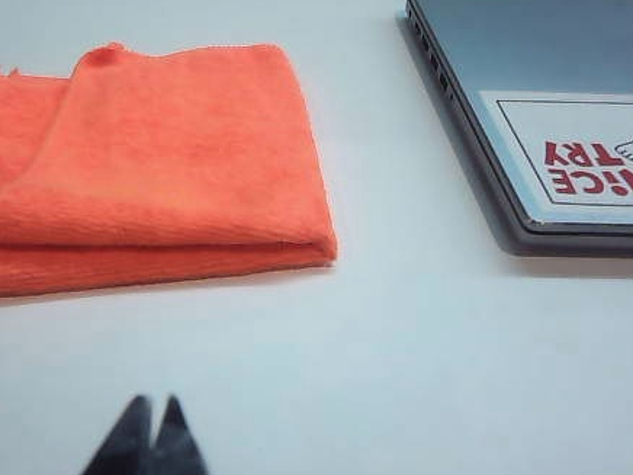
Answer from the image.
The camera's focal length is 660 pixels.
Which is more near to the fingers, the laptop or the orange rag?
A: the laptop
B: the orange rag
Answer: B
